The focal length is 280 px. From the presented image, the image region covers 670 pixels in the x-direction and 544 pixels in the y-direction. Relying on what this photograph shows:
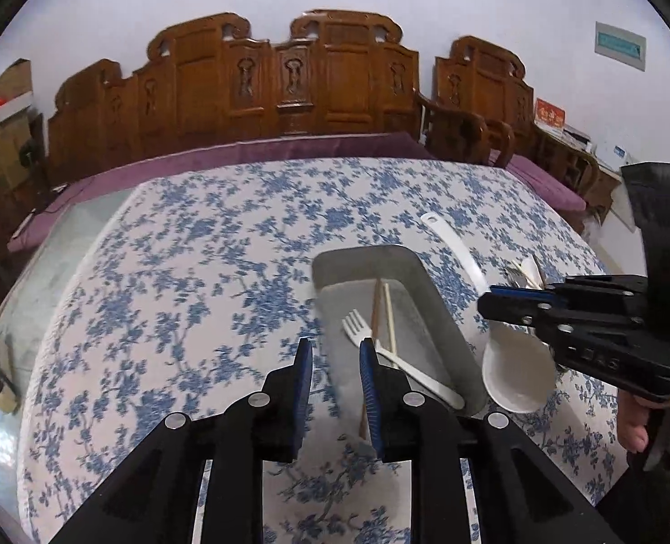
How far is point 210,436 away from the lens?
0.065m

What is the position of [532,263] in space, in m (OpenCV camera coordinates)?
(0.315, -0.015, 0.363)

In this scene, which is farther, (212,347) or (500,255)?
(500,255)

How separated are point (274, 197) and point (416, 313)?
33.6cm

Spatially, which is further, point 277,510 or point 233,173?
point 233,173

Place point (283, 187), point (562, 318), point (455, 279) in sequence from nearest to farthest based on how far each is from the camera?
point (562, 318) < point (455, 279) < point (283, 187)

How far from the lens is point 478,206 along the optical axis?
1.715 ft

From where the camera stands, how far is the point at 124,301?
1.004 ft

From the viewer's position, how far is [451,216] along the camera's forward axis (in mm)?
482

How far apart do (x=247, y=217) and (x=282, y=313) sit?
0.218 meters

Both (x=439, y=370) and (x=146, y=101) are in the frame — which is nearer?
(x=439, y=370)

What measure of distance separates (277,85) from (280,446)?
1.336 meters

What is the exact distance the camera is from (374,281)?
347 millimetres

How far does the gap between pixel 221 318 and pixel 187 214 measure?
10.70 inches

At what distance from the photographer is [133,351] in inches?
10.00

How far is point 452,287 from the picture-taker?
34.8 cm

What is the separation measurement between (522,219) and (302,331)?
0.525m

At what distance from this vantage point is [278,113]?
1.094m

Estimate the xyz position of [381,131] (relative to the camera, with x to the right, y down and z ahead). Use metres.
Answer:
(0.221, -0.676, 1.197)

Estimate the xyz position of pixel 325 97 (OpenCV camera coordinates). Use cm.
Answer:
(-4.6, -79.9, 109.0)

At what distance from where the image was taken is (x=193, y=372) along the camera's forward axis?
248 mm

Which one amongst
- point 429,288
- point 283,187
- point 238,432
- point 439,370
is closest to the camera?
point 238,432

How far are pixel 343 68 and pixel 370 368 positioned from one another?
4.421 feet
